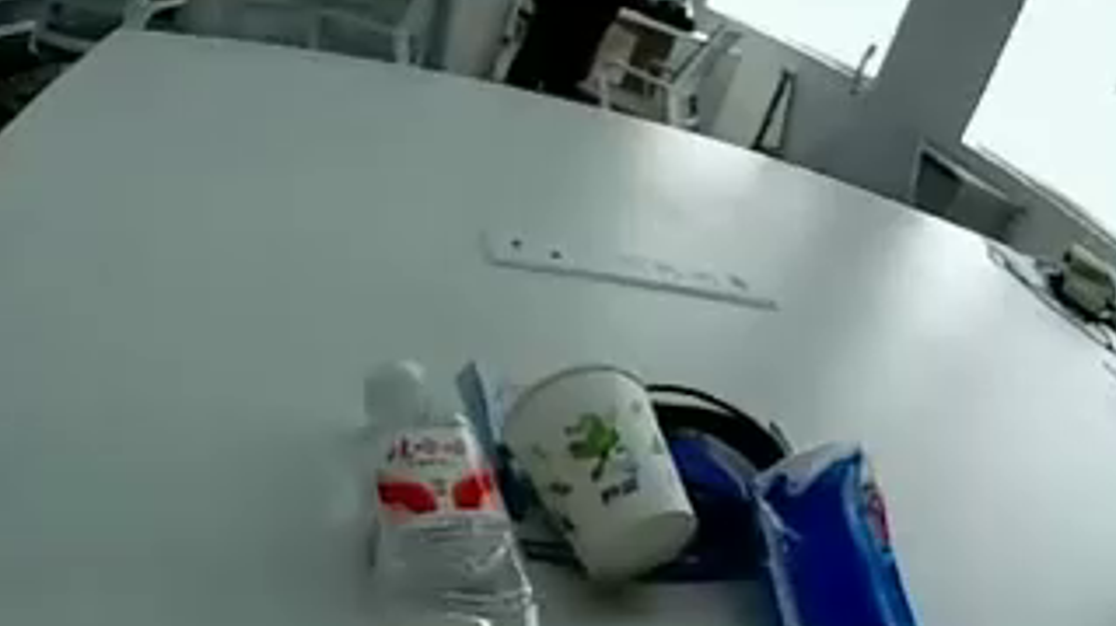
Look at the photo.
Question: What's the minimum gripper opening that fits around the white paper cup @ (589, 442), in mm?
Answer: 56 mm

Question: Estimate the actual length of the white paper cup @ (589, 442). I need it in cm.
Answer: 9.7 cm

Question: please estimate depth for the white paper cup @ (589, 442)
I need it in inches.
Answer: 12.4 in

